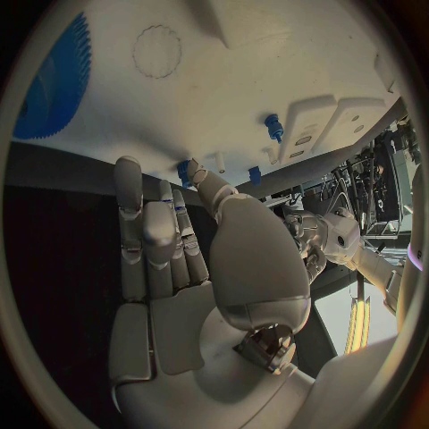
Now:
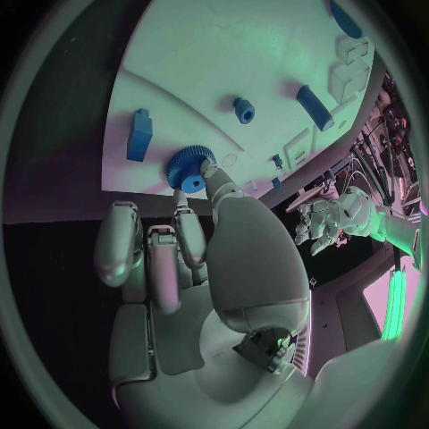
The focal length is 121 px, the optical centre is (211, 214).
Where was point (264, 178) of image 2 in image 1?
[240, 158]
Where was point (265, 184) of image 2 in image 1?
[238, 171]
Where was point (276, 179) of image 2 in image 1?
[256, 169]
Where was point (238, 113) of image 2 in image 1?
moved
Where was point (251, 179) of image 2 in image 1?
[218, 149]
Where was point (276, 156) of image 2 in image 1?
[274, 118]
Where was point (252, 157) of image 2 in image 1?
[228, 84]
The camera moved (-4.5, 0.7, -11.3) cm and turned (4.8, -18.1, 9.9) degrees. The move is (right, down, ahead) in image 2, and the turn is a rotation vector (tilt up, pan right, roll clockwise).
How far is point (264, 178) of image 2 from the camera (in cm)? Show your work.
In image 1: (240, 158)
Lens distortion: too large to triangulate
Estimated depth ≈ 25.8 cm
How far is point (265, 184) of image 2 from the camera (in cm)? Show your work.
In image 1: (238, 171)
Lens distortion: too large to triangulate
Estimated depth ≈ 29.4 cm
